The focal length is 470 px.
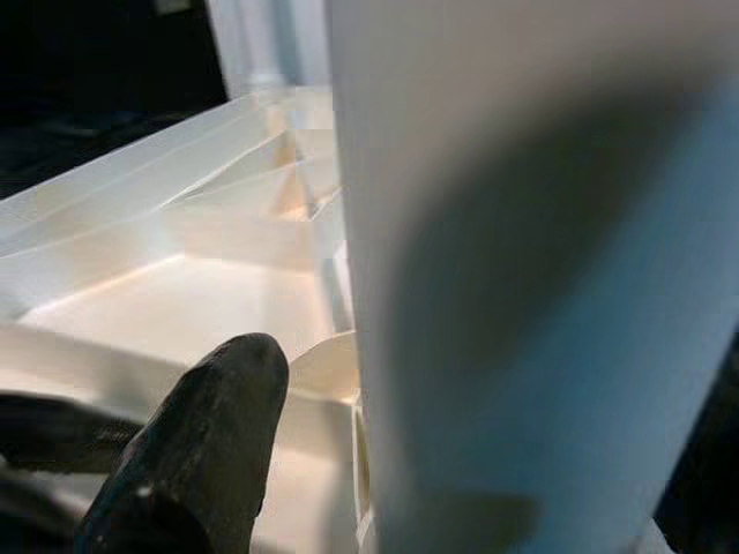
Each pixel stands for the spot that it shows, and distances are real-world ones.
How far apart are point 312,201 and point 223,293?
112 millimetres

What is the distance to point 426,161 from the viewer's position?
0.197 ft

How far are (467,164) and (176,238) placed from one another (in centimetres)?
31.0

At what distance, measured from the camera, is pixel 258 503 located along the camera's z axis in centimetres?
7.3

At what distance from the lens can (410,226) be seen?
6.5 cm

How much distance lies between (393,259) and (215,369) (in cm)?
3.5

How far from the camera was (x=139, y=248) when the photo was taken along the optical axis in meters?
0.321

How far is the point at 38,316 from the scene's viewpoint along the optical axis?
0.262 m

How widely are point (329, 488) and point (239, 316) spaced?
0.468 ft

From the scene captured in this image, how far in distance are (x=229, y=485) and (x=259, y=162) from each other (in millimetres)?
387

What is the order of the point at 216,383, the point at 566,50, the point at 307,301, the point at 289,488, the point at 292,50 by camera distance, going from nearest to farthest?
the point at 566,50, the point at 216,383, the point at 289,488, the point at 307,301, the point at 292,50

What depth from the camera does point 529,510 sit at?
0.070 metres

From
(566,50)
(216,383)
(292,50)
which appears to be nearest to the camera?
(566,50)

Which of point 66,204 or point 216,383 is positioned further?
point 66,204

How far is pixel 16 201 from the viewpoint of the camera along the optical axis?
32.1 cm

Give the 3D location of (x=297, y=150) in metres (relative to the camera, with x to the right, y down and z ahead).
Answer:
(-0.066, -0.113, 0.442)

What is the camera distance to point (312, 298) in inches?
11.11

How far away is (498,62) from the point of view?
0.052 m

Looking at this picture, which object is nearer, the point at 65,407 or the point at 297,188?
the point at 65,407

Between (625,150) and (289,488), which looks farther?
(289,488)

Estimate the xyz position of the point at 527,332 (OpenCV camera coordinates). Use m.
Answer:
(0.022, 0.009, 0.065)

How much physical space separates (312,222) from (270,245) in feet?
0.116

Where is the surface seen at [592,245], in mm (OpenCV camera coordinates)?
(29, -3, 59)
